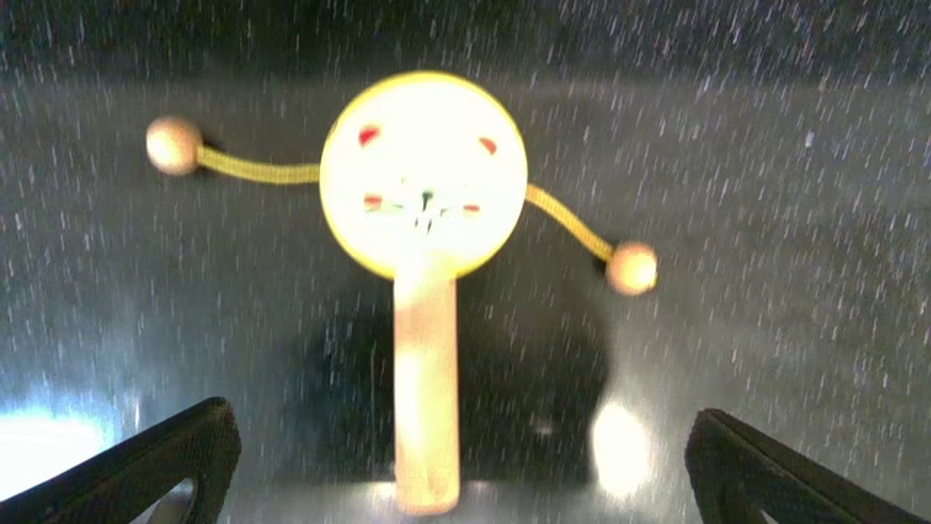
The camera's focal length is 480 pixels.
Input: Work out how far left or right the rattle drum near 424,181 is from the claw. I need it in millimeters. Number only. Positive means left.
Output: +11
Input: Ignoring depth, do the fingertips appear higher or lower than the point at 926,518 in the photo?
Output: higher
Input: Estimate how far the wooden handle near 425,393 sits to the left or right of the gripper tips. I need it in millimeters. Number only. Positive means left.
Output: +9
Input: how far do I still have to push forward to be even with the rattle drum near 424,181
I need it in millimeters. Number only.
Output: 40
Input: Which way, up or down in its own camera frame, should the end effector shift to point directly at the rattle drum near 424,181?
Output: up
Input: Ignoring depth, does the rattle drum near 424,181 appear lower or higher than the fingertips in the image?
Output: higher
